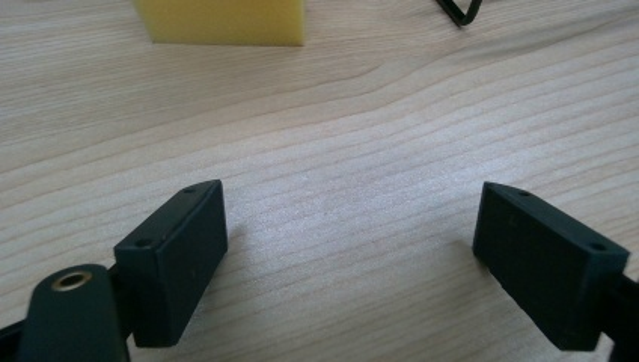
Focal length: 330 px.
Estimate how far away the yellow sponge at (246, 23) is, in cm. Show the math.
Physical span ≈ 6.8 cm
Edges: (143, 23), (303, 23)
Apparent span = 303 - 143 = 160 px
Depth = focal length · physical span / apparent span = 330 · 6.8 / 160 = 14.0 cm
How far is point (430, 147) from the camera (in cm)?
12.2
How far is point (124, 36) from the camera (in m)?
0.149
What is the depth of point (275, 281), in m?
0.099
